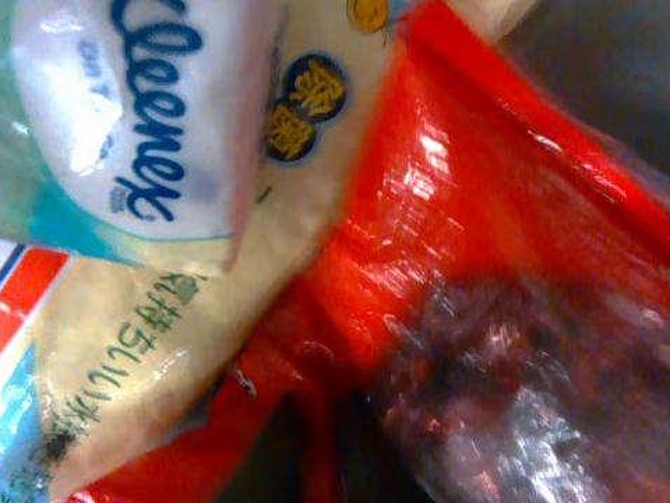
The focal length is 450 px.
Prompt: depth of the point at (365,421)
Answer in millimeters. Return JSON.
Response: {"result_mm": 76}

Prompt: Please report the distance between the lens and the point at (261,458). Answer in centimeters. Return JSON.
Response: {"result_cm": 6.5}

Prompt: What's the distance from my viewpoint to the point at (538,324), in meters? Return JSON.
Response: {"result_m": 0.096}

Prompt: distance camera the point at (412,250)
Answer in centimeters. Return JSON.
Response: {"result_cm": 9.1}

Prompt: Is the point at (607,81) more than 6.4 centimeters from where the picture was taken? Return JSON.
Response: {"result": true}

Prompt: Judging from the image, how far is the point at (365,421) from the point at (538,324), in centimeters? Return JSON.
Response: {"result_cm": 4.4}

